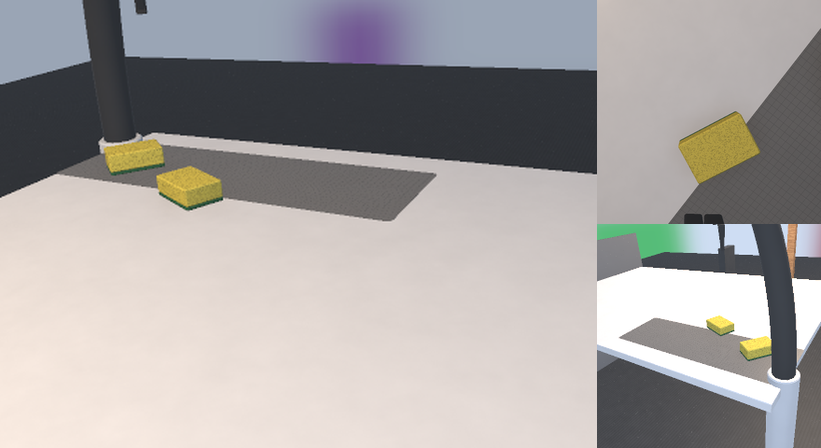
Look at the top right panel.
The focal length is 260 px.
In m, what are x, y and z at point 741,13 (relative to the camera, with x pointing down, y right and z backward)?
(-0.151, 0.049, -0.411)

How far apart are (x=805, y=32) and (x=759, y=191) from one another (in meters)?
0.262

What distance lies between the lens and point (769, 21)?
0.415 meters

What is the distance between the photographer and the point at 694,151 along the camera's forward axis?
393 millimetres

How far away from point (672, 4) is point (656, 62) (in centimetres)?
9.2

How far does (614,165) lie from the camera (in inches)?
16.71

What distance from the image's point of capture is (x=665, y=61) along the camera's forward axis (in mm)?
411

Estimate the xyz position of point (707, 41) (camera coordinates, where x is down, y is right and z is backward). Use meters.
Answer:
(-0.109, -0.002, -0.412)

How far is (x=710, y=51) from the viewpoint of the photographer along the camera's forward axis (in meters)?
0.414

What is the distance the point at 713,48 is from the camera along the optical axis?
1.357 ft

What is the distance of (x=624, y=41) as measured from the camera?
1.325 feet

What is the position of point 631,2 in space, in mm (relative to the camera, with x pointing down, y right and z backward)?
(-169, -119, -398)

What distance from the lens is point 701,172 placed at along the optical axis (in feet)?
1.303

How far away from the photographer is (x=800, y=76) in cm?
42.7

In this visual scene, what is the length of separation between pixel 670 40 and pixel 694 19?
0.049 m

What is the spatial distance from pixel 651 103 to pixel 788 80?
0.218 meters
